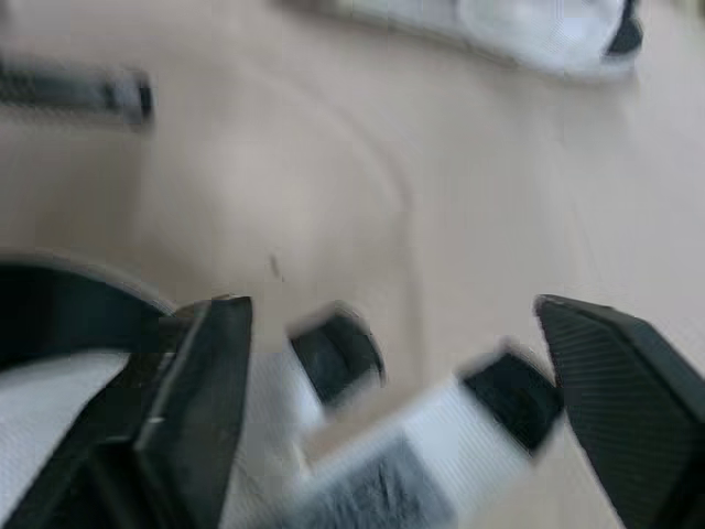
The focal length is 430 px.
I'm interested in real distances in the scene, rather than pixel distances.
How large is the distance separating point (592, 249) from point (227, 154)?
0.191 metres

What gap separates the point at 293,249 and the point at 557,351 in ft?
0.371

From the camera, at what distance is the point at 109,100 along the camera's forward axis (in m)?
0.114

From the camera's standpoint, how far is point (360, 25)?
0.241 metres

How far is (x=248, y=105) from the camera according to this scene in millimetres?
200

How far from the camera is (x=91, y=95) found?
0.367 feet

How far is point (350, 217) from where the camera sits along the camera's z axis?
193mm

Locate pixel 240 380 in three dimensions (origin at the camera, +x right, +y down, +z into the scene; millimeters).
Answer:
(-23, 23, 87)

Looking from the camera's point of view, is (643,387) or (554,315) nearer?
(643,387)

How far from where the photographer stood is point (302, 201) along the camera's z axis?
18.9 centimetres

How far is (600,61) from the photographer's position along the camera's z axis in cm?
26.6

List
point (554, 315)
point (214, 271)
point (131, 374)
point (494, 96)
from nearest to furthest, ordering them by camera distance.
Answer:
point (131, 374), point (554, 315), point (214, 271), point (494, 96)

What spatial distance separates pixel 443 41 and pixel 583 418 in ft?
0.797

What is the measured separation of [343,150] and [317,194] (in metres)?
0.030

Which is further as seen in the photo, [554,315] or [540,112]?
[540,112]

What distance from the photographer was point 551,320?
0.095m

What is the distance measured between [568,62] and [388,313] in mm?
200

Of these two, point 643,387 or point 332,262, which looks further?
point 332,262

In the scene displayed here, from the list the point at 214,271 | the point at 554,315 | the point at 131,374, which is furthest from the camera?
the point at 214,271

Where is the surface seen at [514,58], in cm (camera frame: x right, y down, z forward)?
(9.8, -12.6, 26.0)

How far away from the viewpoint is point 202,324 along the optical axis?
0.072 meters

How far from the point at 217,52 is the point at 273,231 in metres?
0.097

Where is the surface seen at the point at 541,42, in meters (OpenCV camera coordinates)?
(0.107, -0.128, 0.244)
